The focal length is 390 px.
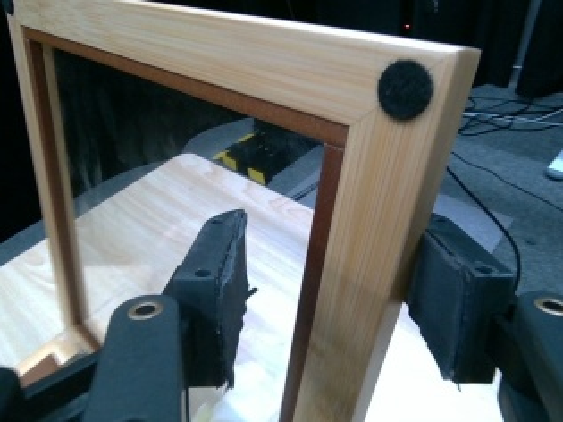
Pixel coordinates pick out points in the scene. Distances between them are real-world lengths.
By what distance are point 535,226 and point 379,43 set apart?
4.616ft

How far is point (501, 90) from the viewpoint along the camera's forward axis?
6.094 feet

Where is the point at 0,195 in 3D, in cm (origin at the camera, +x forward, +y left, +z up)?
(125.2, 89.3, 4.9)

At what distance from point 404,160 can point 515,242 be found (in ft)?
4.352

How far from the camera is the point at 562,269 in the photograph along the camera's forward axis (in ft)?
3.596

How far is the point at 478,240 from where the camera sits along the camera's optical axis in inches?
47.91

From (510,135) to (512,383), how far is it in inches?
71.43

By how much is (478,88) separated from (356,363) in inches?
84.49

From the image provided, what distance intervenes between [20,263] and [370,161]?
51.2cm

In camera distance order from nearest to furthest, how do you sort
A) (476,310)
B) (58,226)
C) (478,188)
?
(476,310), (58,226), (478,188)

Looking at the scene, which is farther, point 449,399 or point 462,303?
point 449,399

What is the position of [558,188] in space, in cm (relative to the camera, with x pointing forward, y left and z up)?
(132.9, -97.2, 7.9)

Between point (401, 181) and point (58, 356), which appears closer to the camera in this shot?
point (401, 181)

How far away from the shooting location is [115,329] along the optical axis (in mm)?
62

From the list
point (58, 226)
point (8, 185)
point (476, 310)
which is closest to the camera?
point (476, 310)

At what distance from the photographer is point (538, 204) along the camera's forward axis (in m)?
1.288

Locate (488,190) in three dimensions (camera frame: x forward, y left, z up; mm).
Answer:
(1372, -746, 74)

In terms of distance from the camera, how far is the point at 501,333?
0.224ft

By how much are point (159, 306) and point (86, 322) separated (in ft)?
0.806

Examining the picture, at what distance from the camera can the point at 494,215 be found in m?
1.280

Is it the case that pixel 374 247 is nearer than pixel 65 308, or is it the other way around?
pixel 374 247

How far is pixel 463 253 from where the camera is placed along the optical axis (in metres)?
0.075

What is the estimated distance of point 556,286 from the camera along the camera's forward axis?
1.059 m
